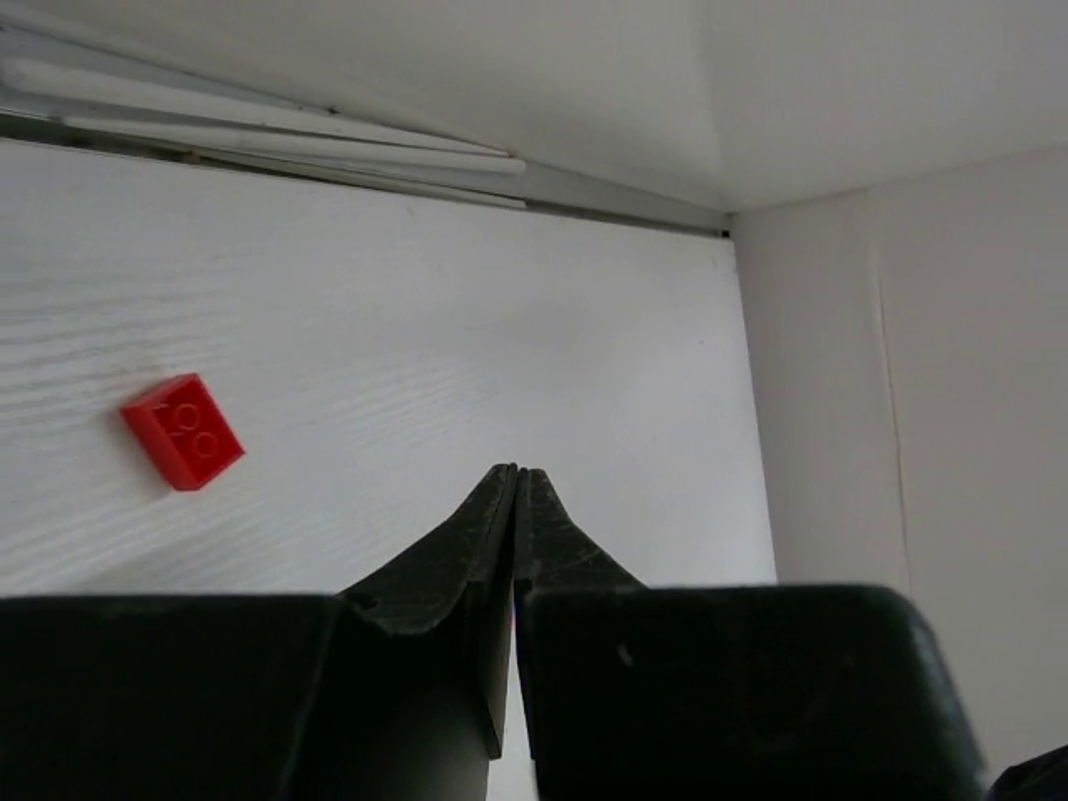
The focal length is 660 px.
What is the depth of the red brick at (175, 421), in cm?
15.6
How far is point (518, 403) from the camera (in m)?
0.305
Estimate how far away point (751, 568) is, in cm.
69.3
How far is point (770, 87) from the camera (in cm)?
33.0
